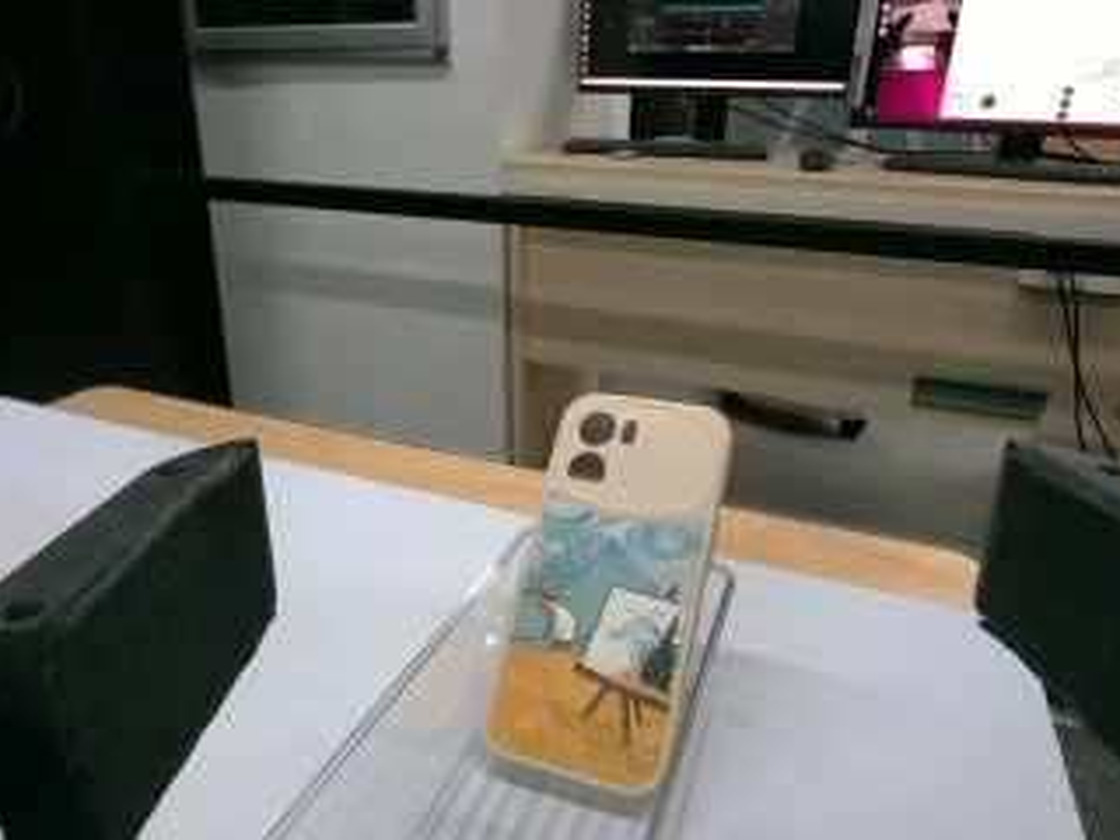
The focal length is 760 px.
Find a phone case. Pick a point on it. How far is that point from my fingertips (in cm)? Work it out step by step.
Where the fingertips would meet: pixel (614, 463), depth ≈ 11.2 cm
Phone case: pixel (600, 631), depth ≈ 32.0 cm
Forward = object depth - fingertip depth = 32.0 - 11.2 = 20.8 cm
Right of the fingertips ≈ 1.0 cm
Down from the fingertips ≈ 8.3 cm
Straight-line distance = √(forward² + right² + down²) = √(20.8² + 1.0² + 8.3²) = 22.4 cm
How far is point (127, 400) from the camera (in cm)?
72.3
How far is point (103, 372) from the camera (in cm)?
163.1
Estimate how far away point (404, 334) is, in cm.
173.6
